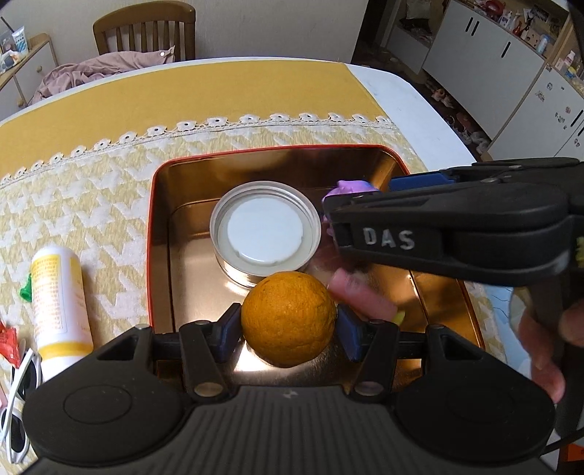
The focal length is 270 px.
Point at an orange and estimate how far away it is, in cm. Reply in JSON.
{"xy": [288, 314], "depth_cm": 12.6}
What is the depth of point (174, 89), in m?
0.306
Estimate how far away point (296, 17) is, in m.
0.815
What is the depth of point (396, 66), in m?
2.047
